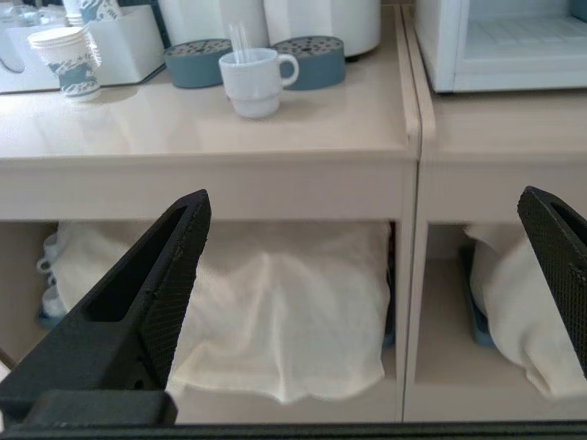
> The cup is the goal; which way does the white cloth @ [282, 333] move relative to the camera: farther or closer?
closer
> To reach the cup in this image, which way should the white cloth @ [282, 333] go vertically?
up
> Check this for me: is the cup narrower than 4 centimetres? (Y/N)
N
